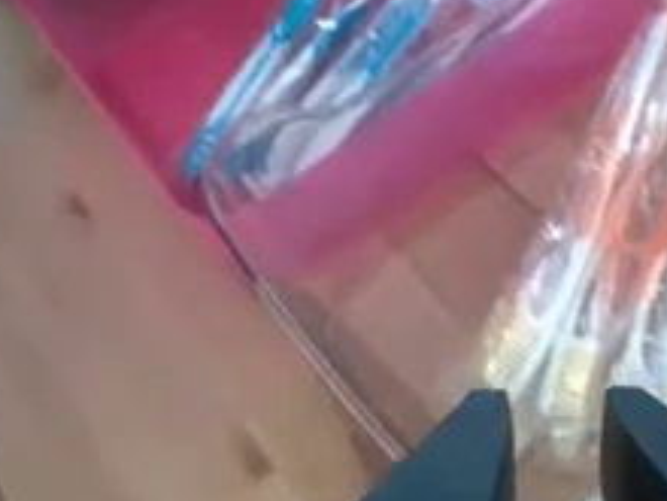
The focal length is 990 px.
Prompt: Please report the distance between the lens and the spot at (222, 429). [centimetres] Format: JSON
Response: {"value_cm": 38.0}

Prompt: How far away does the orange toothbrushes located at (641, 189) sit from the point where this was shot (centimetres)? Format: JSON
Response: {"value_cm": 35.2}

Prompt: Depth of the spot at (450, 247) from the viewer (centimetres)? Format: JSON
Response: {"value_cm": 39.9}

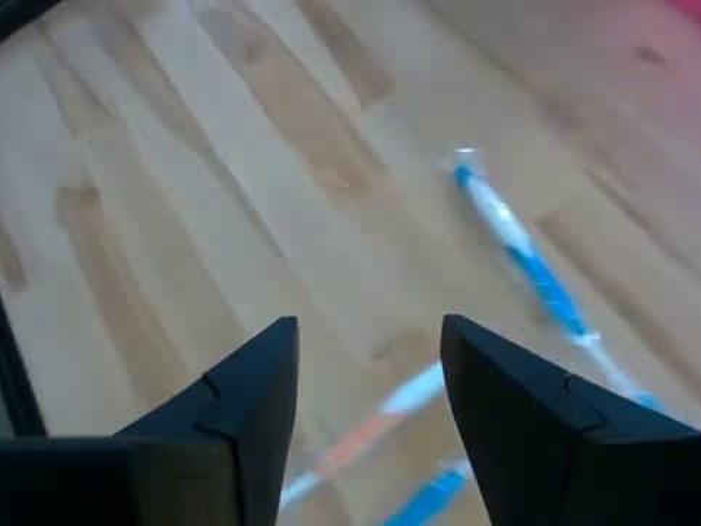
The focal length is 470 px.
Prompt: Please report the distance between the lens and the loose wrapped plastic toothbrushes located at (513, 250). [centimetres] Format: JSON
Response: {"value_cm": 27.1}

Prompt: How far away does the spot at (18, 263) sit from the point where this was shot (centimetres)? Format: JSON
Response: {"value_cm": 33.6}

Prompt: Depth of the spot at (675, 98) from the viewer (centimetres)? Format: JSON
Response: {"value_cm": 28.7}

